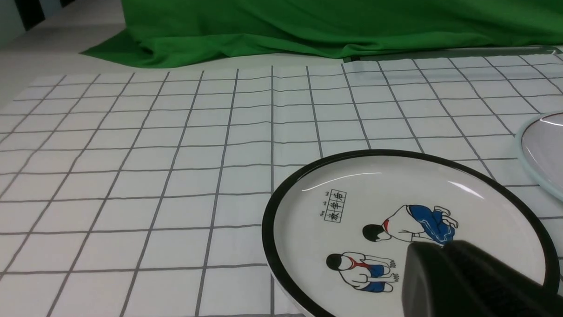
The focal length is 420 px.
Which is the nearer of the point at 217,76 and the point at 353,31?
the point at 217,76

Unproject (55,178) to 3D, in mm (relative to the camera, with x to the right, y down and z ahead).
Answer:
(-204, 18, 379)

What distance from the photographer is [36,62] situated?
0.611 m

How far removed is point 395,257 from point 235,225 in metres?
0.120

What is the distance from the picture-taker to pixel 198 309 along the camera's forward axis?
0.857ft

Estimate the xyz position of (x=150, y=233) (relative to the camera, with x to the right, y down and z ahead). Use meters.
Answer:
(-0.100, 0.057, 0.319)

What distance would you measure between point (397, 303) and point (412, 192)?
4.30 inches

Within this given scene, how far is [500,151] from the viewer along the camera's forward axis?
395 millimetres

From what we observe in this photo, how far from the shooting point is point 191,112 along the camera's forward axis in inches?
18.69

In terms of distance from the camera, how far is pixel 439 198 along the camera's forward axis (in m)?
0.331

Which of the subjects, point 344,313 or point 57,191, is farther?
point 57,191

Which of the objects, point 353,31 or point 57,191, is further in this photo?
point 353,31

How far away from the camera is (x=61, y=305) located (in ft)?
0.876

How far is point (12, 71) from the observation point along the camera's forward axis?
587 mm

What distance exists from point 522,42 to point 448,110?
0.240 metres

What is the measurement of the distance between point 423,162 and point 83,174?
0.300 m

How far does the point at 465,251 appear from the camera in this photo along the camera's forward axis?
10.6 centimetres
